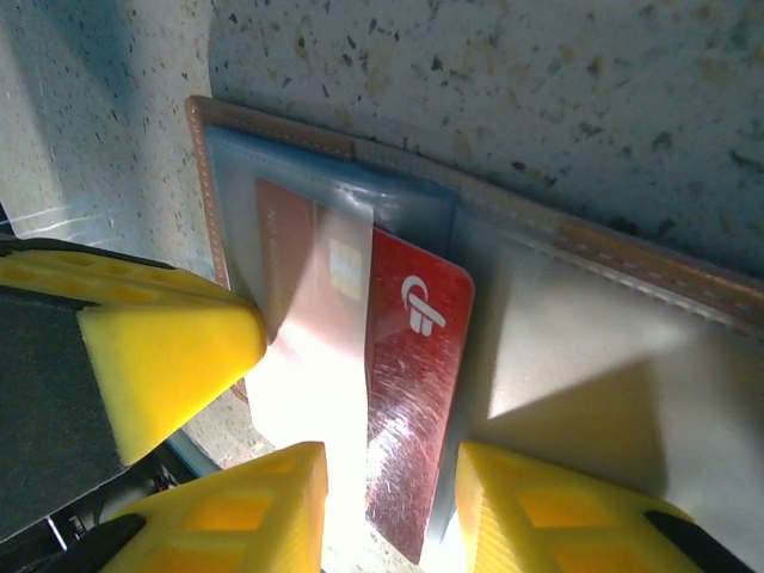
<question>Tell me the distance between the camera and the red card @ (x=412, y=358).
A: 51 cm
B: 28 cm
C: 15 cm
D: 8 cm</question>
<answer>D</answer>
